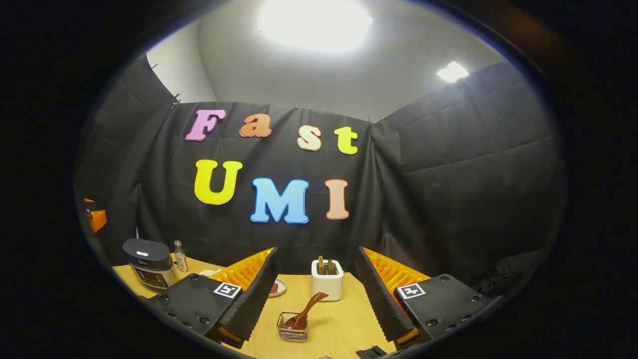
Which of the surface at x=339, y=269 and the white square holder seen at x=327, y=281 is the camera farther from? surface at x=339, y=269
Looking at this photo, is the surface at x=455, y=205 or the surface at x=238, y=207 farther from where the picture was taken? surface at x=238, y=207
How much distance separates the camera from the surface at x=326, y=261 in inches? Digits only. 24.2
How far into the scene is the surface at x=411, y=213, counting from the camera in inches? Digits only. 32.0
What's the depth of the surface at x=316, y=239 in this frame in inches? Digits only. 37.6
